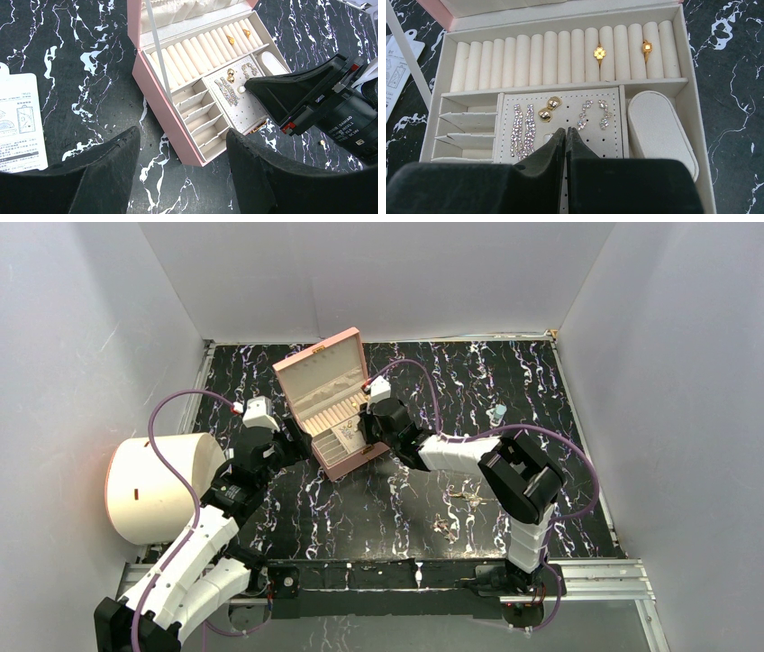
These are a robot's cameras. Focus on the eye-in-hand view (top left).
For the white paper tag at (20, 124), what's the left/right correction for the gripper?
0.209m left
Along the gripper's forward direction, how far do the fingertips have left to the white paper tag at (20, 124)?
0.058m
